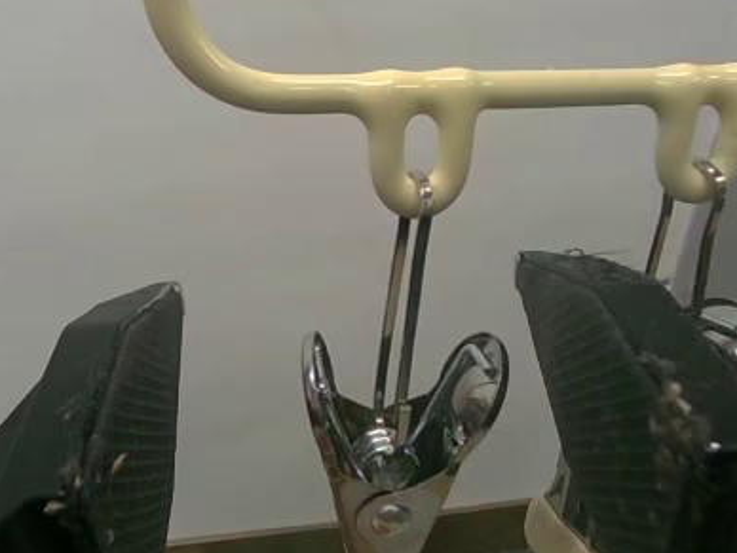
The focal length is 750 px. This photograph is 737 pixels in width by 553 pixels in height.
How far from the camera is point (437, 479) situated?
14.5cm

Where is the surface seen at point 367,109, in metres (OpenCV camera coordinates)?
(0.000, -0.032, 0.145)

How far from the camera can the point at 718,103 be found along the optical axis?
174mm

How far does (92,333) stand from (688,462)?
6.0 cm

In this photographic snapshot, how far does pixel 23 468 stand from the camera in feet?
0.211

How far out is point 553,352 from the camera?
100 mm

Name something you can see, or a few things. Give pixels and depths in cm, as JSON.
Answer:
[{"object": "clip", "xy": [396, 464], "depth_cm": 13.9}]

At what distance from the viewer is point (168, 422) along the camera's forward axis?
0.092 m

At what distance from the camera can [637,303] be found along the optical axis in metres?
0.083

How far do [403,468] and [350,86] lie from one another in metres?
0.072

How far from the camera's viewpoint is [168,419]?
0.092 metres

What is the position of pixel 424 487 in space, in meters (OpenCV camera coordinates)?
(0.010, 0.039, 0.143)

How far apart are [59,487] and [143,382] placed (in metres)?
0.022

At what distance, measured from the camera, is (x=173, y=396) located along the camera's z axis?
0.096 meters
